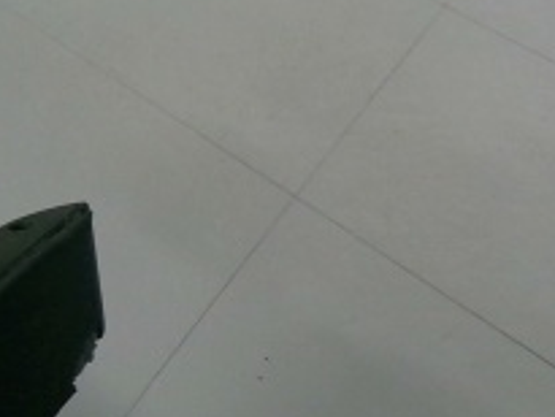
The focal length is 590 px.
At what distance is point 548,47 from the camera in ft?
0.660

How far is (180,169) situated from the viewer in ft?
0.655

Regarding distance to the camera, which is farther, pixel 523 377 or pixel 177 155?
pixel 177 155

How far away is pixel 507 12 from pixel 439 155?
65 mm

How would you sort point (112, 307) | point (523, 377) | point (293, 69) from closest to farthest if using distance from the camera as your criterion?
point (523, 377) < point (112, 307) < point (293, 69)

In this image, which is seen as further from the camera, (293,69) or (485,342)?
(293,69)

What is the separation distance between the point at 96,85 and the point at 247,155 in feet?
0.205

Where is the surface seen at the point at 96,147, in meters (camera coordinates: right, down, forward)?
(-0.061, -0.021, 0.206)

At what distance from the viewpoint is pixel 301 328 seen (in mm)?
177

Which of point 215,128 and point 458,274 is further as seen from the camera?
point 215,128

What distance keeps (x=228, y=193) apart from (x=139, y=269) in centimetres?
3.7

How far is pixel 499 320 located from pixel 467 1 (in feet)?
0.388

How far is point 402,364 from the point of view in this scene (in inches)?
6.68

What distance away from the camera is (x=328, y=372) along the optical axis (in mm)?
171

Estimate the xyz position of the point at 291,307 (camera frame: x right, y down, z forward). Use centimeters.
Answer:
(0.5, 3.0, 17.9)

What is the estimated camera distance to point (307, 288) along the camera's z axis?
18.1cm

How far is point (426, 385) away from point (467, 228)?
50 mm

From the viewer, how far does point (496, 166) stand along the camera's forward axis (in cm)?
18.8

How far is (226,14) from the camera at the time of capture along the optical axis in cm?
22.1

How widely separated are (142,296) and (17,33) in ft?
0.377

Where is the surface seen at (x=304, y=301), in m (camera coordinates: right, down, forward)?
(0.009, 0.028, 0.179)

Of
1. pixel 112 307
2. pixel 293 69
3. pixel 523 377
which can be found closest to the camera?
pixel 523 377

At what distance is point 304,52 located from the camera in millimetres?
211
